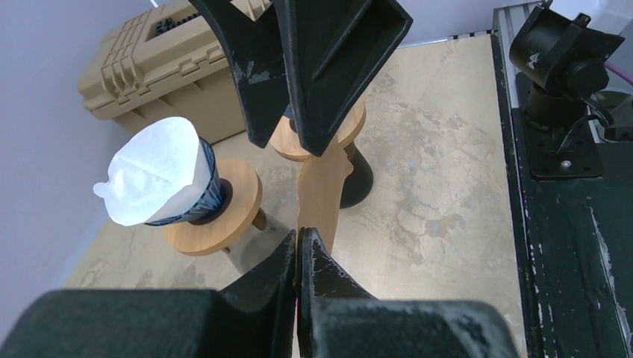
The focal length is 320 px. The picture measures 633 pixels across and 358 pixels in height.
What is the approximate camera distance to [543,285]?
0.323m

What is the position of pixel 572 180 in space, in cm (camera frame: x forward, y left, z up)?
(37.0, -29.3, 0.1)

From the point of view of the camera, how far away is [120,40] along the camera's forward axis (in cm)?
56.0

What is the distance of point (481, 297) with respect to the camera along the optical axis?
0.338 meters

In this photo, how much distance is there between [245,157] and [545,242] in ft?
1.559

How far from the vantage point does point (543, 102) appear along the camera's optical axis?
0.385 meters

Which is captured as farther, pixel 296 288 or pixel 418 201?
pixel 418 201

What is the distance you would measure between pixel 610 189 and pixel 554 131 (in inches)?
3.59

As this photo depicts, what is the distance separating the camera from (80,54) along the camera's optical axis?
60.4cm

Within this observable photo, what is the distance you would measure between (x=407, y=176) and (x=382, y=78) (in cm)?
24.2

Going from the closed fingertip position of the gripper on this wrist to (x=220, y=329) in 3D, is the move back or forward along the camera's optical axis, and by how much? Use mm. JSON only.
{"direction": "back", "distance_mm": 112}

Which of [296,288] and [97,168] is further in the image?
[97,168]

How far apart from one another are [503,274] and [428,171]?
0.164 metres

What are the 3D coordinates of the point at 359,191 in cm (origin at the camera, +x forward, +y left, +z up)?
(45.1, -5.3, -1.3)

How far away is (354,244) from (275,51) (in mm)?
267

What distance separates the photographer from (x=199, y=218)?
0.332 meters

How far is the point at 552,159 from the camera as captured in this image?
0.388 m

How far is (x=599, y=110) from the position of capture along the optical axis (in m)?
0.340

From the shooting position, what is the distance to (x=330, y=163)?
0.616 feet

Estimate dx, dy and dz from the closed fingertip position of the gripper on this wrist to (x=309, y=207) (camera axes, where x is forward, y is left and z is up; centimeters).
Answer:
(1.5, -0.2, 1.1)

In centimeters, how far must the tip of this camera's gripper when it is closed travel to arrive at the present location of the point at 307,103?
6.3

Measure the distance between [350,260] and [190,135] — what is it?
0.246 m

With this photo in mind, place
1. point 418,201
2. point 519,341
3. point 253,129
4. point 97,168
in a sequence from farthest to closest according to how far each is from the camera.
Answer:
point 97,168
point 418,201
point 519,341
point 253,129

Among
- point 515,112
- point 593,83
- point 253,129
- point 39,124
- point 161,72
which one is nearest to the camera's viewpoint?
point 253,129

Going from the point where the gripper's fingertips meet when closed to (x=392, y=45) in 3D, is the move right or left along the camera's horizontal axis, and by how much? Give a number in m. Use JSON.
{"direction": "right", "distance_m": 0.043}

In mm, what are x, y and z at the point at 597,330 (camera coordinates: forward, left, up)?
(288, -250, -134)

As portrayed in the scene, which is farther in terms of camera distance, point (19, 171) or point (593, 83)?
point (19, 171)
